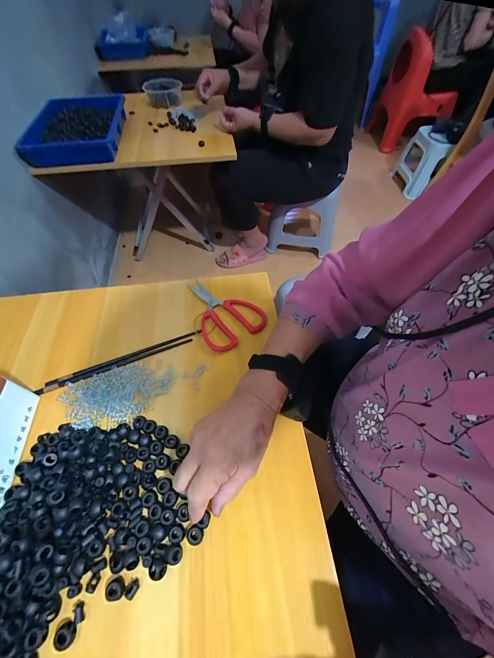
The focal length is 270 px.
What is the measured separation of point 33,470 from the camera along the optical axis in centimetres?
31.0

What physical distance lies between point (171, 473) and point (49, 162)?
936 mm

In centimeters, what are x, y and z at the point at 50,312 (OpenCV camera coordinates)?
(-35.3, -3.0, 47.6)

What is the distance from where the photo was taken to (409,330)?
0.909ft

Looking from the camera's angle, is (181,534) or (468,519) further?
(181,534)

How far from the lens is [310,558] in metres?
0.288

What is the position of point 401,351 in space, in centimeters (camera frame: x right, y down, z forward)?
(15.5, 2.2, 26.5)

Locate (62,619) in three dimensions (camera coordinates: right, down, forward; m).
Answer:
(-0.177, 0.280, 0.256)

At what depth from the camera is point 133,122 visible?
3.148ft

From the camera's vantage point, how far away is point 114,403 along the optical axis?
0.367 metres

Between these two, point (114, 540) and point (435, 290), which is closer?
point (435, 290)

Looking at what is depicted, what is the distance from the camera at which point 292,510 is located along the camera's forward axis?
321mm

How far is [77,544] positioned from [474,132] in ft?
6.157

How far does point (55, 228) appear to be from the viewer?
85.6 cm

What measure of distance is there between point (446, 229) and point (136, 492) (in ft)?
1.356

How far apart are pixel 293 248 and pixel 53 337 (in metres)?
1.107

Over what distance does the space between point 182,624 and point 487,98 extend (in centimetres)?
184.1

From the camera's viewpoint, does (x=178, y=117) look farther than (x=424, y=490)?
Yes

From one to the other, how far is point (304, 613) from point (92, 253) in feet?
4.076

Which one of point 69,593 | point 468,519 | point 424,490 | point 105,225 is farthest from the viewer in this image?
point 105,225

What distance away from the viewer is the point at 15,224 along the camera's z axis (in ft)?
2.290

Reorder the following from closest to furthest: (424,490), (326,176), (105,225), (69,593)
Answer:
(424,490) → (69,593) → (326,176) → (105,225)

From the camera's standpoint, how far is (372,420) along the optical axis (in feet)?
0.977
